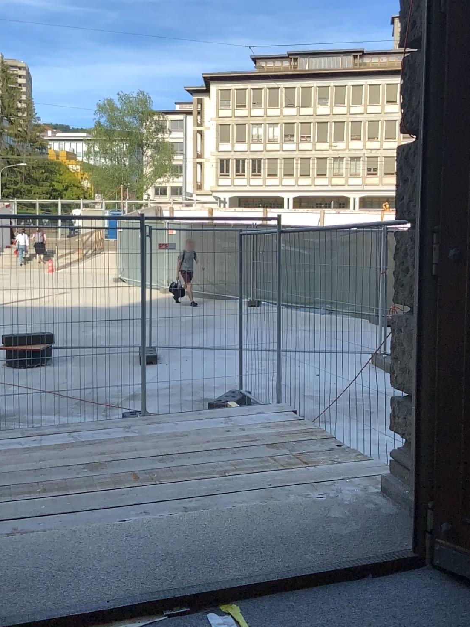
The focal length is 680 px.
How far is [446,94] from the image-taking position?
3044 mm

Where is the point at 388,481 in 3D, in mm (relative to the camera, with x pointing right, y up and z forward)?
(937, -1019, 4205)

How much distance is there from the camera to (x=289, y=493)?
415cm

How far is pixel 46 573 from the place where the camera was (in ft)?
10.4

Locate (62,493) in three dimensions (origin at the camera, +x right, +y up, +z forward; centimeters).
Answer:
(-102, -107, 415)

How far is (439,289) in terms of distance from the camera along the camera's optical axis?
10.4 feet

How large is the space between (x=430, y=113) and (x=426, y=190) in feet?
1.18

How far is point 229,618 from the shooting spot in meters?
2.88

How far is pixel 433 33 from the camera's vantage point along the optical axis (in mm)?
3056

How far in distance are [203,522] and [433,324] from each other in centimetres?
162

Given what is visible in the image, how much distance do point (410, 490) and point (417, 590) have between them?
0.56 m

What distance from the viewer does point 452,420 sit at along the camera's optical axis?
3.15 metres

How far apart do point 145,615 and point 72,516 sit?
1045mm

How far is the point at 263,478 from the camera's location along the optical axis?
443 cm

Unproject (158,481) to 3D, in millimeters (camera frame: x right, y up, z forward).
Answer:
(-478, -1048, 4363)

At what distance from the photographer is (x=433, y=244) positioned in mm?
3189
